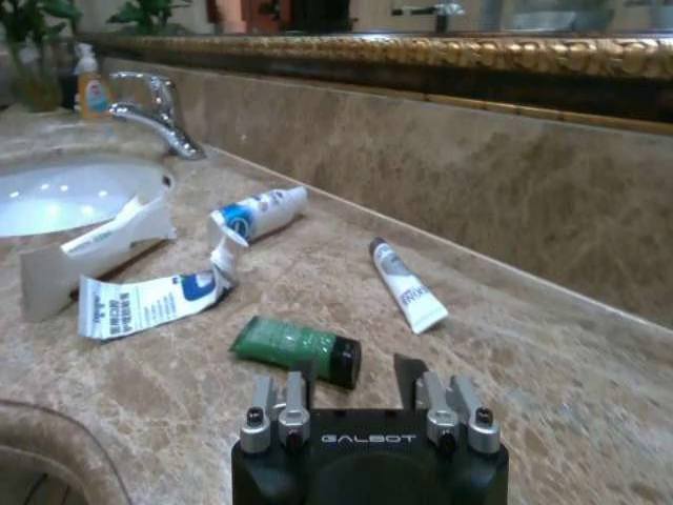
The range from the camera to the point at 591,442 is twenty-two centimetres.
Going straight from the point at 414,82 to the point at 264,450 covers thirty-eight centimetres.
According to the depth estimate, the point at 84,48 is one hundred two centimetres from the camera.
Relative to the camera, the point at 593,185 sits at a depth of thirty-two centimetres.
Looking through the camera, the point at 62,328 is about twenty-nine centimetres away.
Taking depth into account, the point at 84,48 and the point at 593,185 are one hundred thirty centimetres apart.
